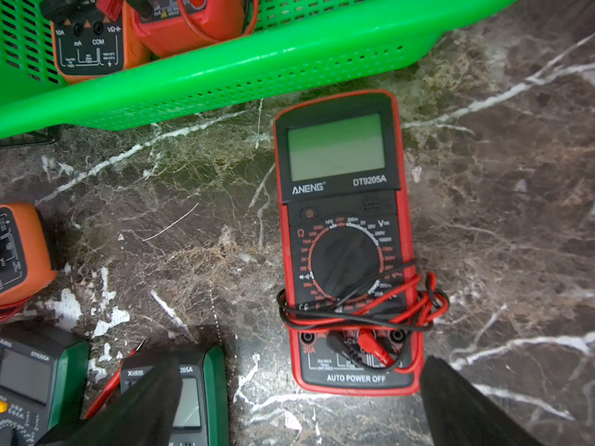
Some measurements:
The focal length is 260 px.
Query: Reading the picture like a line of English text, which of the red-cased multimeter at [338, 144] or the green multimeter at [40, 355] would you reach first?
Result: the green multimeter
Query: Trimming the picture strip by strip from its top, does the red-cased multimeter at [338, 144] survive longer than the green multimeter at [40, 355]?
Result: no
Query: If a finger tracing straight across the picture must touch the red-cased multimeter at [338, 144] before the green multimeter at [40, 355], does it start from the left or right?
Result: right
